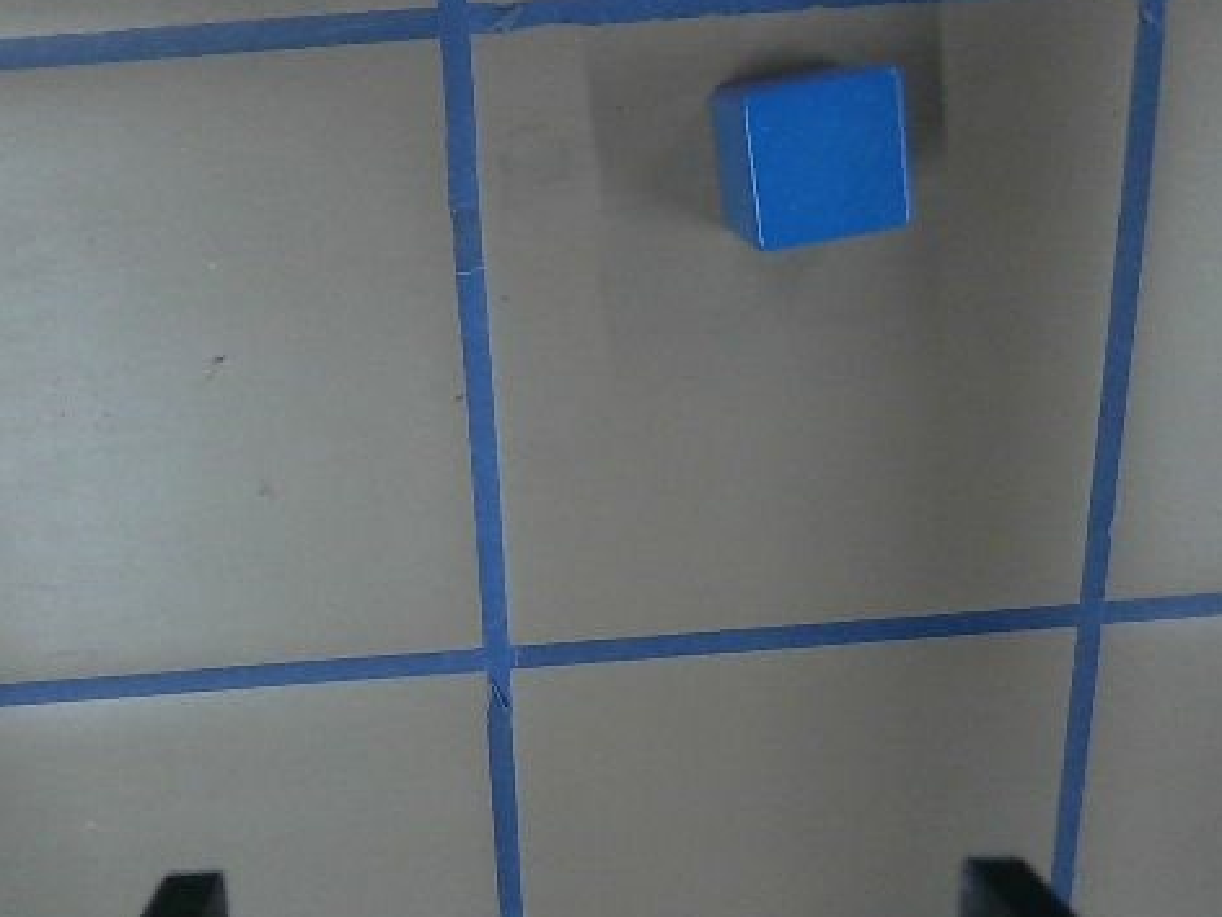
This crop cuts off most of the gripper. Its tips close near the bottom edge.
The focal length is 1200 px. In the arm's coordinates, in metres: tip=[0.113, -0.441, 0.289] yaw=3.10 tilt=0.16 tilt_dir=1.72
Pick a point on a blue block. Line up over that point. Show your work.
Blue block: at (811, 146)
Spot straight below the gripper: (509, 417)
Gap right in the picture ~ 0.092 m
Gap up in the picture ~ 0.095 m
Picture right, in the arm's axes = (cos(yaw), sin(yaw)) = (cos(3.10), sin(3.10)) = (-0.999, 0.042)
Picture up, in the arm's axes = (-sin(yaw), cos(yaw)) = (-0.042, -0.999)
Move = gap right * picture right + gap up * picture up = 0.092 * (-0.999, 0.042) + 0.095 * (-0.042, -0.999) = (-0.096, -0.091) m
Goal = tip + move = (0.113, -0.441) + (-0.096, -0.091) = (0.017, -0.532) m
Distance to move = sqrt((-0.096)**2 + (-0.091)**2) = 0.132 m
Lined up already (within 0.02 m)? 0.132 >= 0.02, so no
